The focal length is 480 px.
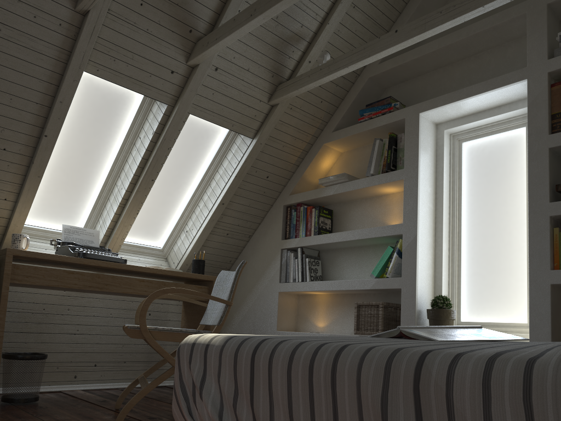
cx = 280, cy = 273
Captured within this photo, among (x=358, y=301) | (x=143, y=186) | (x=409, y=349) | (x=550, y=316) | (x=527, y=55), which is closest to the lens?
(x=409, y=349)

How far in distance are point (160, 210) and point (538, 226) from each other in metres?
2.48

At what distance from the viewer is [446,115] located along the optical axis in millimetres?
2860

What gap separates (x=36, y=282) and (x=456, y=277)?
237 cm

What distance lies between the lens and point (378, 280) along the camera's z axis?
115 inches

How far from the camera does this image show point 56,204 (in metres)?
3.15

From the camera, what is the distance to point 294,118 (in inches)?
127

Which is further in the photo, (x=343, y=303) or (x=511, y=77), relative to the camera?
(x=343, y=303)

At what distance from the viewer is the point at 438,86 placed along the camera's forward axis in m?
3.01

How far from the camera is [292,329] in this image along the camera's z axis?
363cm

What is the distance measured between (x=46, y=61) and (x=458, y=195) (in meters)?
2.36

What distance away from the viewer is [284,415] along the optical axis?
2.51 ft

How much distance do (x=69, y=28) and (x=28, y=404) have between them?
1900 mm

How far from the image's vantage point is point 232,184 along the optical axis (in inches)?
131

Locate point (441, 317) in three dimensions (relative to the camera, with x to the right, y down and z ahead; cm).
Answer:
(88, 24, 262)

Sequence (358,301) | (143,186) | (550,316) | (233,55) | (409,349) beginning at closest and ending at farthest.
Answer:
(409,349), (550,316), (233,55), (143,186), (358,301)

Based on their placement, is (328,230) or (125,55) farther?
(328,230)

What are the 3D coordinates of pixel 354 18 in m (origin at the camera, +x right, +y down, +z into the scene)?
(0.45, -1.53, 2.90)

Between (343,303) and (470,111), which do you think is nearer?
(470,111)

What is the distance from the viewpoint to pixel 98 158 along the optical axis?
3064mm

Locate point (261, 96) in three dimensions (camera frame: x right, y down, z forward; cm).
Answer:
(-12, -109, 299)

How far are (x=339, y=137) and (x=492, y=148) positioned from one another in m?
0.97

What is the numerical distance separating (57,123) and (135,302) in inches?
55.5
